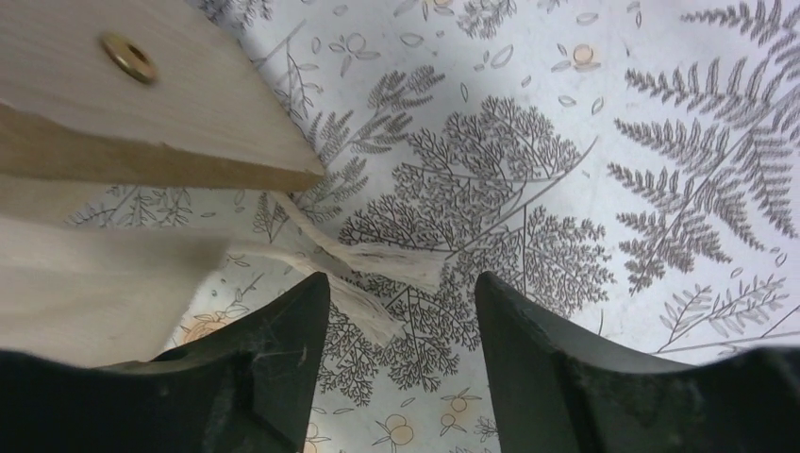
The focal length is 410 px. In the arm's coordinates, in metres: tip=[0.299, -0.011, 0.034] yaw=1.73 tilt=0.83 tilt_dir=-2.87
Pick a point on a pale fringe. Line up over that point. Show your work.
Pale fringe: pixel (409, 266)
Going straight down, the gripper lands at: (410, 269)
Error right in the picture: about -0.001 m
Error up in the picture: about 0.001 m
Picture right, in the arm's axes = (cos(yaw), sin(yaw)) = (cos(1.73), sin(1.73)) = (-0.159, 0.987)
Picture up, in the arm's axes = (-sin(yaw), cos(yaw)) = (-0.987, -0.159)
Move = error right * picture right + error up * picture up = -0.001 * (-0.159, 0.987) + 0.001 * (-0.987, -0.159) = (-0.001, -0.001) m
Target = tip + move = (0.299, -0.011) + (-0.001, -0.001) = (0.298, -0.012) m
Length of the move = sqrt((-0.001)^2 + (-0.001)^2) = 0.001 m
Lined up already (within 0.02 m)? 0.001 < 0.02, so yes
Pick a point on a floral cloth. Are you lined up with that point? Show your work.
Floral cloth: pixel (554, 139)
Going straight down, the gripper lands at: (410, 269)
Error right in the picture: about 0.060 m
Error up in the picture: about 0.054 m
Picture right, in the arm's axes = (cos(yaw), sin(yaw)) = (cos(1.73), sin(1.73)) = (-0.159, 0.987)
Picture up, in the arm's axes = (-sin(yaw), cos(yaw)) = (-0.987, -0.159)
Move = error right * picture right + error up * picture up = 0.060 * (-0.159, 0.987) + 0.054 * (-0.987, -0.159) = (-0.063, 0.051) m
Target = tip + move = (0.299, -0.011) + (-0.063, 0.051) = (0.236, 0.040) m
Length of the move = sqrt((-0.063)^2 + 0.051^2) = 0.081 m
Lined up (within 0.02 m)? 0.081 >= 0.02, so no
